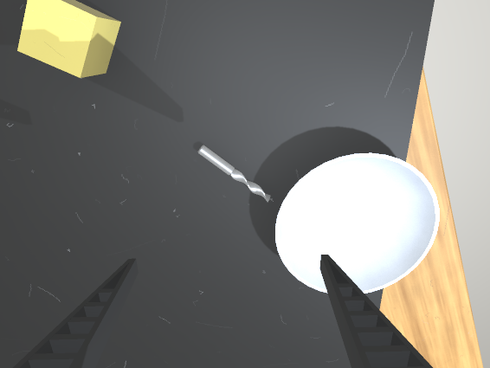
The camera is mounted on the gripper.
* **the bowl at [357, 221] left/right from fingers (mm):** 103 to the right
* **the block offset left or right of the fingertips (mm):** 96 to the left
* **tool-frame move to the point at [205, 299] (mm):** 31 to the left, 127 down and 111 forward
